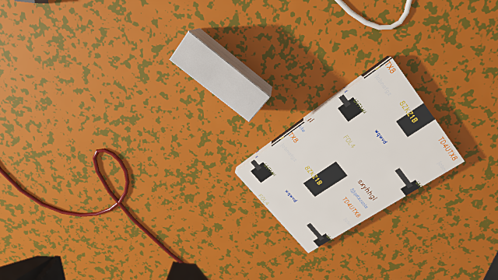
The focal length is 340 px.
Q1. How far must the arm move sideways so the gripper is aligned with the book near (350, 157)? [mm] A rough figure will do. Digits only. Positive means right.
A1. +123

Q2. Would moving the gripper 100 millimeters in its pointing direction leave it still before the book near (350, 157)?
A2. yep

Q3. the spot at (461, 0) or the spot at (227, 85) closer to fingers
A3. spot at (227, 85)

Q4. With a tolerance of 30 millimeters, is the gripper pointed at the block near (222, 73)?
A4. yep

